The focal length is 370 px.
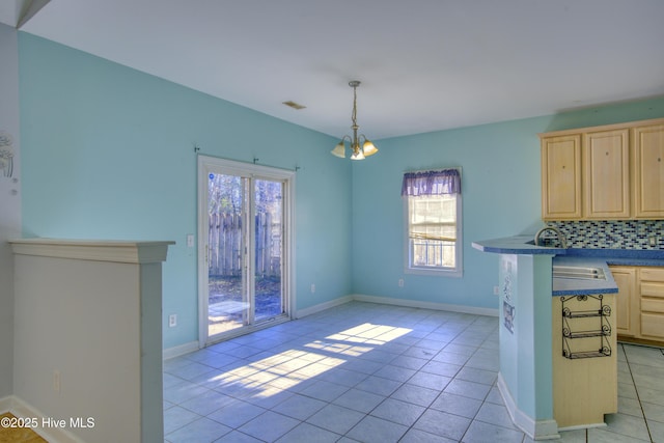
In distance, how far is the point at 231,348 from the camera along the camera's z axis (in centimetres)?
408

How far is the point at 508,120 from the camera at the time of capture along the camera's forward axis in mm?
5207

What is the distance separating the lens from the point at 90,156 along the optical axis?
316 centimetres

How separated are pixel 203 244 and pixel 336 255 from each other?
2.62 metres

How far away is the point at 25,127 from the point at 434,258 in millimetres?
5119

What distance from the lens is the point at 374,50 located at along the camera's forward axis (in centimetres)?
310

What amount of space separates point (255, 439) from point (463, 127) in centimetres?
488

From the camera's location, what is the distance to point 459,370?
134 inches

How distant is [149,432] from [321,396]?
1406mm

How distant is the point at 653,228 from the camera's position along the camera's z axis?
14.4 ft

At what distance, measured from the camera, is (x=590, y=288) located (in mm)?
2383

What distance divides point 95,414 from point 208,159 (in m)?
2.73

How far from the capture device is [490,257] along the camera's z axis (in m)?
5.32

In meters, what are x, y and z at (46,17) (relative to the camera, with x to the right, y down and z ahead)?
(-2.01, -1.44, 2.62)

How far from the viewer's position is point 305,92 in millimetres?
4098

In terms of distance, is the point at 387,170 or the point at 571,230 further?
the point at 387,170

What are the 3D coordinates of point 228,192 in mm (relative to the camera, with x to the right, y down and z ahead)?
(-1232, -347, 4438)

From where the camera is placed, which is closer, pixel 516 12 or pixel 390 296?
pixel 516 12

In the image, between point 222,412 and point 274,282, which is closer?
point 222,412

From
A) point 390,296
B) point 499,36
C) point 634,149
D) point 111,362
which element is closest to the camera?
point 111,362

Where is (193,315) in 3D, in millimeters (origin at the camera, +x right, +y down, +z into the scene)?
(-1483, 1011, 3980)

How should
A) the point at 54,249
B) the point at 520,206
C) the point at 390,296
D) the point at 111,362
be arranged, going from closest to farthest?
the point at 111,362
the point at 54,249
the point at 520,206
the point at 390,296

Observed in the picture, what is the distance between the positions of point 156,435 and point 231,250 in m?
2.74
